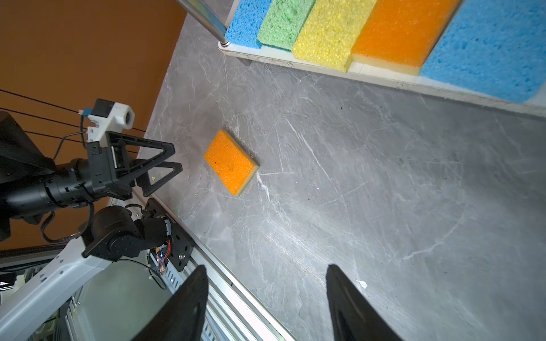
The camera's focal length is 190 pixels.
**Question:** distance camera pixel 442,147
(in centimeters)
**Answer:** Around 22.8 cm

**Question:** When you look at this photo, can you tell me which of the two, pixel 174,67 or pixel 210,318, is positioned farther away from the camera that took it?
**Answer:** Pixel 174,67

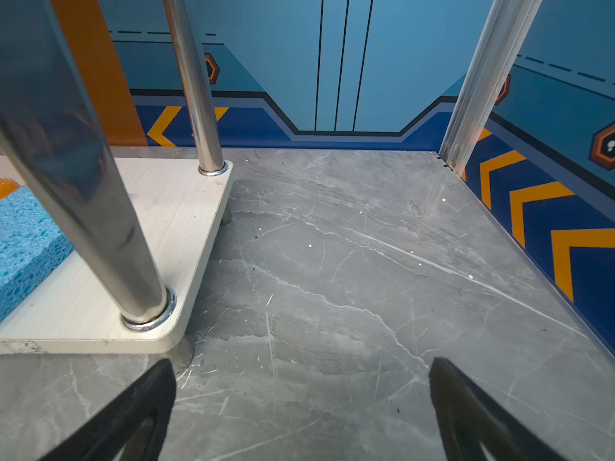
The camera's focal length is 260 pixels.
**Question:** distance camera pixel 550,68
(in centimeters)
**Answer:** Around 33.7 cm

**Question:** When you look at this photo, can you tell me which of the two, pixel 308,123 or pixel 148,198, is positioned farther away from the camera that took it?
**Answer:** Pixel 308,123

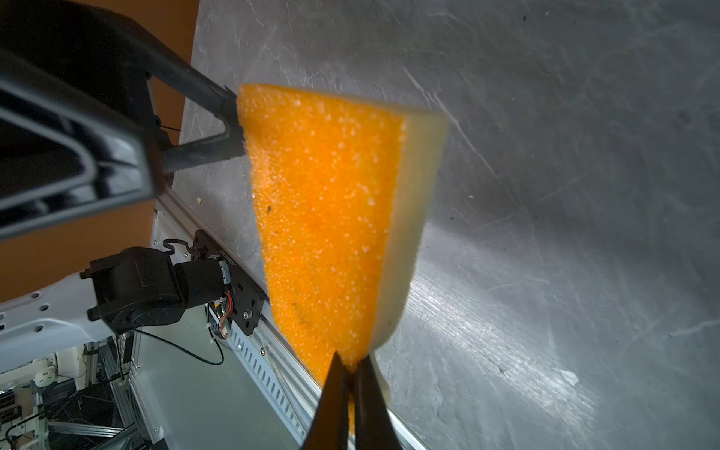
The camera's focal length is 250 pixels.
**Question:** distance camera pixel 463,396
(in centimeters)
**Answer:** Around 20.6 cm

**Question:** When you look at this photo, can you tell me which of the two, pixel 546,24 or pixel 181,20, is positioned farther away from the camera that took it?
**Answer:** Pixel 181,20

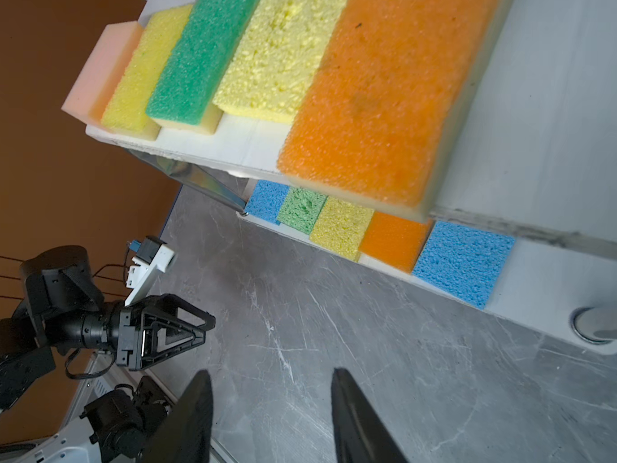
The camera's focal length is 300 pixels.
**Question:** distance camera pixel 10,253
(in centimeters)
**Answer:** Around 54.0 cm

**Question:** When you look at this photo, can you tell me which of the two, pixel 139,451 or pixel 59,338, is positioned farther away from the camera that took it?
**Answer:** Pixel 139,451

